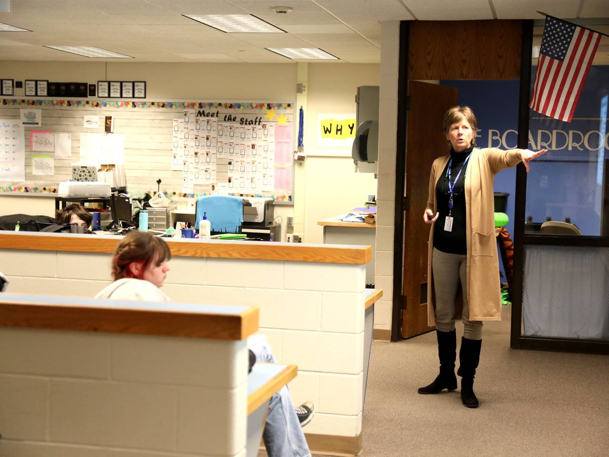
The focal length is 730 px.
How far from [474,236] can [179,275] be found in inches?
65.5

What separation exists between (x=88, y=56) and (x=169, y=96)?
3.51 feet

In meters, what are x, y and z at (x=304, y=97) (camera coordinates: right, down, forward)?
(0.00, -1.60, 8.96)

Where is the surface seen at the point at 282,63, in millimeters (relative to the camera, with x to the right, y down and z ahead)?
(-266, -2023, 9009)

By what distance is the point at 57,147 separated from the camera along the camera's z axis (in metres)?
9.61

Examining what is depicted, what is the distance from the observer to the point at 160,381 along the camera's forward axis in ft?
5.50

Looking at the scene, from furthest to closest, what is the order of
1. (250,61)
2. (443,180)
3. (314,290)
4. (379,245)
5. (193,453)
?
(250,61), (379,245), (443,180), (314,290), (193,453)

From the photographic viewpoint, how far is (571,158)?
215 inches

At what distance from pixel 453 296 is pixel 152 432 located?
8.83ft

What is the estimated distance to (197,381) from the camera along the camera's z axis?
165 centimetres

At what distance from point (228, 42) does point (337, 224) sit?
2.38 metres

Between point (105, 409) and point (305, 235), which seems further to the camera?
point (305, 235)

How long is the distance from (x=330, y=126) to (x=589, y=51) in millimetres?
4222

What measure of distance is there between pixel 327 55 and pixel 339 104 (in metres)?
0.89

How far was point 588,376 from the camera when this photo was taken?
4795 millimetres

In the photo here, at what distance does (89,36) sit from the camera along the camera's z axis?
23.5 feet

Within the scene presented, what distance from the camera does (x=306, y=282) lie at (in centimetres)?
309

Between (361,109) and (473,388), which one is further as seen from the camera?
(361,109)

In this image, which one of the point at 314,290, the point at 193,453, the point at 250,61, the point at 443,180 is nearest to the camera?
the point at 193,453

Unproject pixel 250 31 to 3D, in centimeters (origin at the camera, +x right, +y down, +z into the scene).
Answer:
(-48, -178, 664)

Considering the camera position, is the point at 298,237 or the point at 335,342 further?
the point at 298,237

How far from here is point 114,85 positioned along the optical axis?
9372 mm

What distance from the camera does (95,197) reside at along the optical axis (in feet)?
26.9
